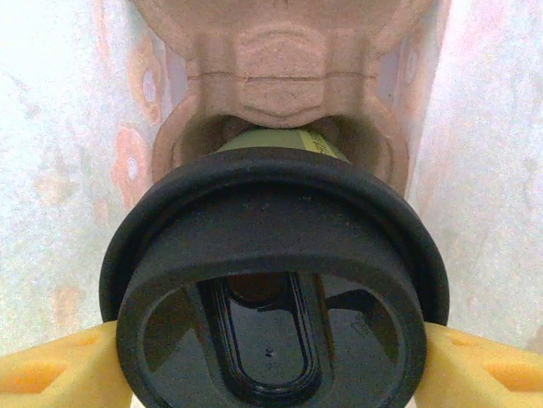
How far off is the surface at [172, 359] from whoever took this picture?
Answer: I'd estimate 3.3 inches.
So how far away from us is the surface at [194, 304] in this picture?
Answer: Maybe 3.0 inches.
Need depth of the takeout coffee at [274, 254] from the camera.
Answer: That's 2.7 inches.
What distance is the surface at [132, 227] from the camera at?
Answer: Looks like 3.5 inches.
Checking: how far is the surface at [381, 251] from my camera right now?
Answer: Maybe 3.1 inches.
